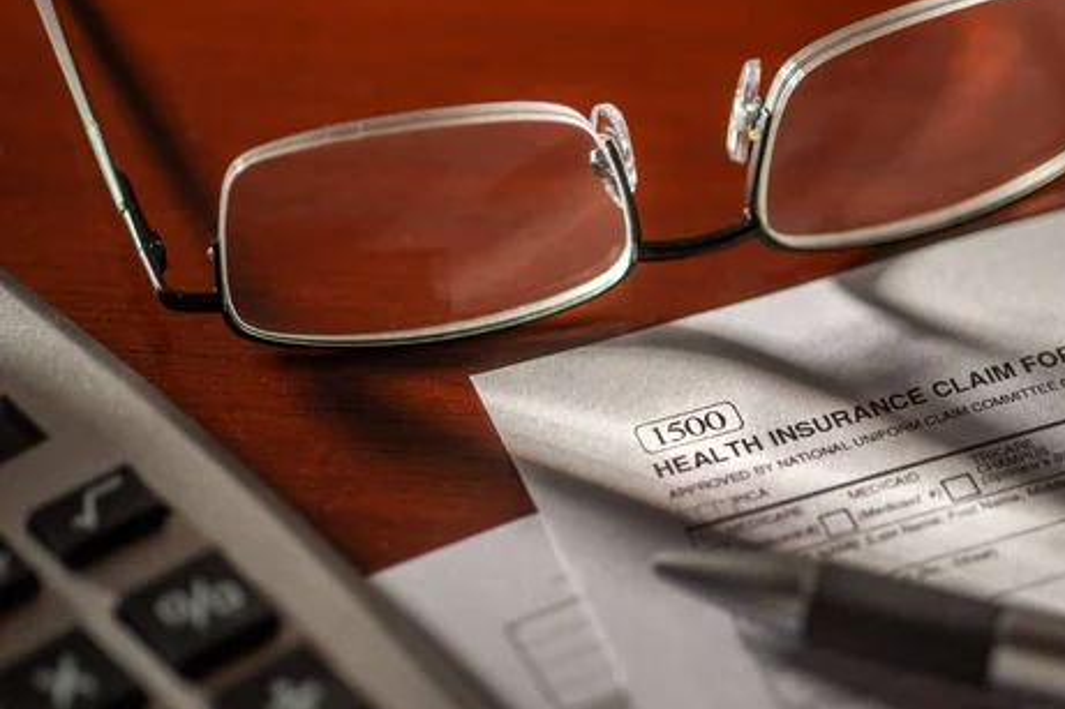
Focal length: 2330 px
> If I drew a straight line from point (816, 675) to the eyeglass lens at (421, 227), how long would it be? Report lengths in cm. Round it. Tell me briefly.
Just about 8 cm.
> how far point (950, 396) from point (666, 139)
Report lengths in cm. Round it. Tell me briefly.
Somewhere around 5 cm.
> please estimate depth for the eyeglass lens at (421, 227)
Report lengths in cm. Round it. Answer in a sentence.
That's 28 cm.
